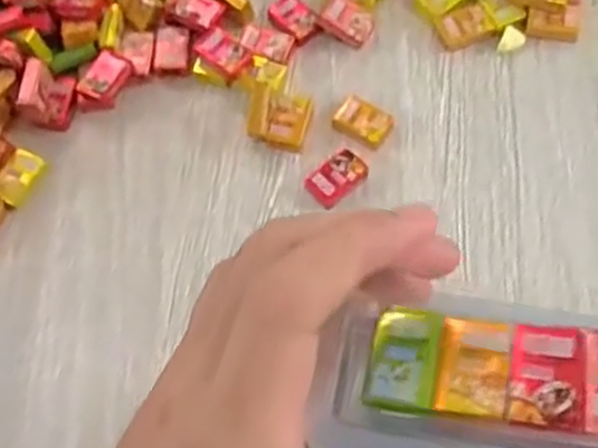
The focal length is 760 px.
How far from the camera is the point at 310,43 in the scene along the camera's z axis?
387mm

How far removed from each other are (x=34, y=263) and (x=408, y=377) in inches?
8.62

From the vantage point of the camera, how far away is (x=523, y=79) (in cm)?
37.3

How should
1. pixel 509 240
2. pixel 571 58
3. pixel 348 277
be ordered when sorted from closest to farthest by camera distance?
pixel 348 277, pixel 509 240, pixel 571 58

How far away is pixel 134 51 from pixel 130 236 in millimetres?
98

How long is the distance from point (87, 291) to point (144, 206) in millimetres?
47

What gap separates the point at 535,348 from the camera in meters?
0.19

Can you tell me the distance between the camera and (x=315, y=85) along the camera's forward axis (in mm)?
377

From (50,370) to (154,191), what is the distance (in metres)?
0.09

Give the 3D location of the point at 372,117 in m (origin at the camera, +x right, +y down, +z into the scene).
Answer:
(0.035, -0.050, 0.361)

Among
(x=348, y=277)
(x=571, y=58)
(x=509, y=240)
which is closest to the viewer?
(x=348, y=277)

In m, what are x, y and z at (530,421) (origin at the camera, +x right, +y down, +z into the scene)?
(0.054, 0.046, 0.178)

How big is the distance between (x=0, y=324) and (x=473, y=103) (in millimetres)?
243

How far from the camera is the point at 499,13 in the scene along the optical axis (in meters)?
0.38

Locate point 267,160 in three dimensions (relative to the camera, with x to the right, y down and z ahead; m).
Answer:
(-0.015, -0.030, 0.364)

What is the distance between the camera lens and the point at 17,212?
1.178ft

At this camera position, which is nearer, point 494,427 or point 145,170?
point 494,427

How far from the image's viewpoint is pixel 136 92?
385mm

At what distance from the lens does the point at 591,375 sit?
0.590 feet

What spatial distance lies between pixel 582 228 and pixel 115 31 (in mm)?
245

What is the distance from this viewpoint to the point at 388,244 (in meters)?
0.17

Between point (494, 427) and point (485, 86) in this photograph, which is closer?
point (494, 427)

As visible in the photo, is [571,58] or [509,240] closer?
[509,240]
